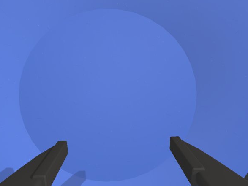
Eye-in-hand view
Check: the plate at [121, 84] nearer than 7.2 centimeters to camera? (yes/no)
No.
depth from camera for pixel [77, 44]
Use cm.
11.7 centimeters.
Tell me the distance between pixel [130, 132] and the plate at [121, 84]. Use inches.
1.6 inches.
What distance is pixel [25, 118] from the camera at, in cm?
12.4 centimeters.
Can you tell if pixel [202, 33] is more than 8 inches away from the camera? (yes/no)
No.
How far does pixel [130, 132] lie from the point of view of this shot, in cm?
13.2 centimeters.
